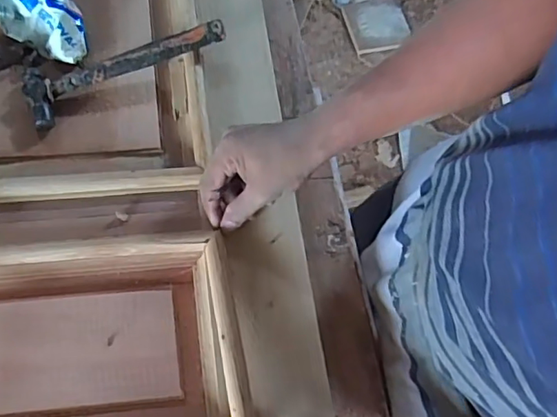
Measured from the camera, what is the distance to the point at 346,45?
1.931 meters

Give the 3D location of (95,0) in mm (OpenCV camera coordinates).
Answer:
(-238, -271, 677)

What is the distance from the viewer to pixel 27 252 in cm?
51.2

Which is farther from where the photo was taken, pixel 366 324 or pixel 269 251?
pixel 366 324

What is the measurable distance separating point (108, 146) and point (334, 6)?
5.115 ft

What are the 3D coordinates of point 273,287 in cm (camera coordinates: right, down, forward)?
(-0.7, 8.2, 55.8)

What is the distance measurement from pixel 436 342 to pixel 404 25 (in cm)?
167.9

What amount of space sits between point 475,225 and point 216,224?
0.259 metres

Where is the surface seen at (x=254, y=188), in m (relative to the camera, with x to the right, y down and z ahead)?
(-0.025, -0.020, 0.530)

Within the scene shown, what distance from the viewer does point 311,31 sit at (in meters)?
1.910

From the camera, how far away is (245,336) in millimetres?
533

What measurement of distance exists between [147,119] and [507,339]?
1.440ft

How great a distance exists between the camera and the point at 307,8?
193.4 cm

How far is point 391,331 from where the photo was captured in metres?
0.601

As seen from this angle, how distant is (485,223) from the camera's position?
1.239 ft

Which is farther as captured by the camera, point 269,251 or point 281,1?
point 281,1

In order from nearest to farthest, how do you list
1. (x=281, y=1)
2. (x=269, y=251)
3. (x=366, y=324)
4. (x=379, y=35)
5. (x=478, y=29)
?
(x=478, y=29)
(x=269, y=251)
(x=366, y=324)
(x=281, y=1)
(x=379, y=35)

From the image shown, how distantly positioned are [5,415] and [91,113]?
13.64 inches

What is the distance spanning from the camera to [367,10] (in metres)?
1.973

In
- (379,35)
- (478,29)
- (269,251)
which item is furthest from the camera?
(379,35)

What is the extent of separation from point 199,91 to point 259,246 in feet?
0.650

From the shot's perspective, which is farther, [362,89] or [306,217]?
[306,217]

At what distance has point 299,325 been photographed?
1.806 ft
